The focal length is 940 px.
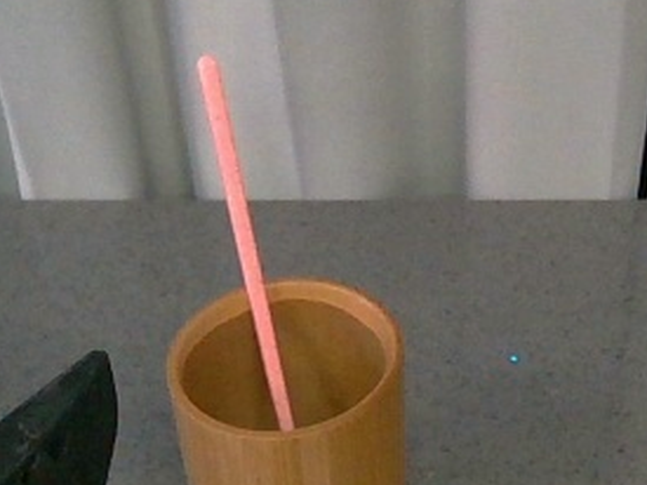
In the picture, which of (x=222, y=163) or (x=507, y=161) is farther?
(x=507, y=161)

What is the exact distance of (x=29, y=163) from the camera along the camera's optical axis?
2.142ft

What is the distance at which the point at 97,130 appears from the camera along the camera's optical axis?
640 millimetres

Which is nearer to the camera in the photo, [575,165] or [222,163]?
[222,163]

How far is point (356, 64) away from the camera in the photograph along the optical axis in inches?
23.45

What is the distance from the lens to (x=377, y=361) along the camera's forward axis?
1.110 feet

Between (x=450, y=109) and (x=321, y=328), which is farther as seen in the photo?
(x=450, y=109)

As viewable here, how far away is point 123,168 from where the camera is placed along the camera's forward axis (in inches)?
26.09

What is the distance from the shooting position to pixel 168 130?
0.672 meters

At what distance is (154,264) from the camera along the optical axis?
59.4cm

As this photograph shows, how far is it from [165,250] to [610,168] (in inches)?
11.70

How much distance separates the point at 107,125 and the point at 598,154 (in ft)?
1.083

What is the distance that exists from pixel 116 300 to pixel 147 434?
11.5 cm

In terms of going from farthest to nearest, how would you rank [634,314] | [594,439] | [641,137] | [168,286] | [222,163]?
[641,137] → [168,286] → [634,314] → [594,439] → [222,163]

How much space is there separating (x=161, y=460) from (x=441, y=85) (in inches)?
12.17

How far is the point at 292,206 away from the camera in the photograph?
2.099 feet

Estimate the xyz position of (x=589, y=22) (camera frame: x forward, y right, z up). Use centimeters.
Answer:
(55.3, 16.2, 13.4)

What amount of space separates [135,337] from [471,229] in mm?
219

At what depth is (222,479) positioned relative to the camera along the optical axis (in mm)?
313

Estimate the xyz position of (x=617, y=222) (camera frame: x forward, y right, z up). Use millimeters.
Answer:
(600, 192, 13)

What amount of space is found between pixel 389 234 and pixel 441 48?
0.128 metres

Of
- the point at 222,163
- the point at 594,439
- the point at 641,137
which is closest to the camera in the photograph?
the point at 222,163

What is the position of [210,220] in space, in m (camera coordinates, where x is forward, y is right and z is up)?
(0.632, -0.074, 0.016)
